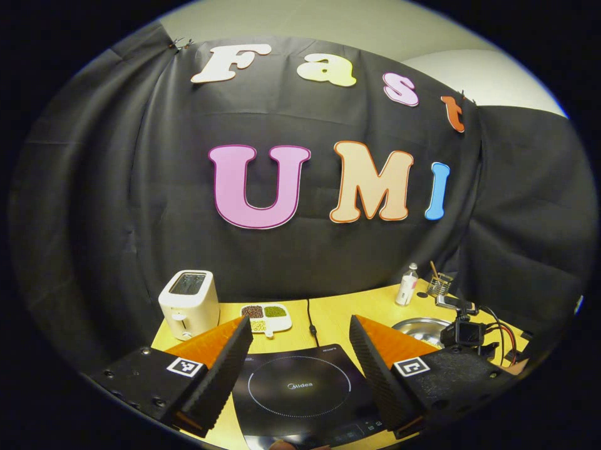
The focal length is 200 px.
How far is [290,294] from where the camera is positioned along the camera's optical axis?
68.6 centimetres

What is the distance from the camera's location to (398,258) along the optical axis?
75.8 cm

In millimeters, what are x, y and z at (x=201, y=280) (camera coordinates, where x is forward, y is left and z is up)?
(499, 282, -180)

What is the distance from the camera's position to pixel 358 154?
0.59m

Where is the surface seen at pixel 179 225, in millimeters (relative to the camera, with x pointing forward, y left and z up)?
(552, 381, 0)

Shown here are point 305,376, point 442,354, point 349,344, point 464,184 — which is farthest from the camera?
point 464,184

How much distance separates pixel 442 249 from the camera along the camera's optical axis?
81.9 cm

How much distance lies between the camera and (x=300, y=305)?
65.0 centimetres

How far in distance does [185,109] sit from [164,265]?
60.7 cm

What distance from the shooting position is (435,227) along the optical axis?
774 millimetres

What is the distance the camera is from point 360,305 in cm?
65.4

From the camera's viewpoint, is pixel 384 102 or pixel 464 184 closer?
pixel 384 102

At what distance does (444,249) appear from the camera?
825mm

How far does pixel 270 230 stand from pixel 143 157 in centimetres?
52.6

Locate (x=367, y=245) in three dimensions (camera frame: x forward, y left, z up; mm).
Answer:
(698, -246, -86)

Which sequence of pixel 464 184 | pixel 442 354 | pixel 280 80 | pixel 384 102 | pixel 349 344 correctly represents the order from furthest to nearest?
pixel 464 184 → pixel 384 102 → pixel 280 80 → pixel 349 344 → pixel 442 354

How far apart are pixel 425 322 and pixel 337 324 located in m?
0.27

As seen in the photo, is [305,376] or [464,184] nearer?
[305,376]

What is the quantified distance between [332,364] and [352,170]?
1.986ft

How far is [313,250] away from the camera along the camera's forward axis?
658 millimetres

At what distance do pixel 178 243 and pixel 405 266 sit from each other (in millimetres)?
908

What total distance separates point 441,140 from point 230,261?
104.4 cm

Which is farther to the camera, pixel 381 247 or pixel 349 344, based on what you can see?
pixel 381 247
